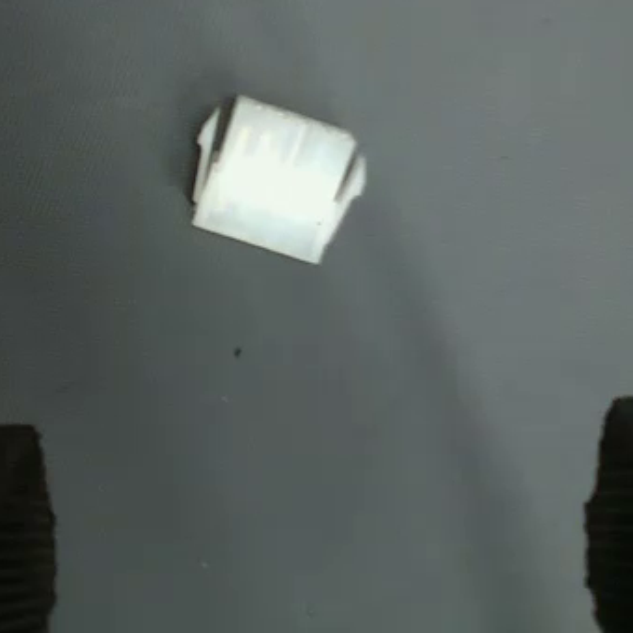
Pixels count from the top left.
(1) width check, the white terminal at pixel (274, 179) vs 1 cm: is it wider
Solution: yes
(2) Find the depth of the white terminal at pixel (274, 179). Round it.
Solution: It's 20 cm away.
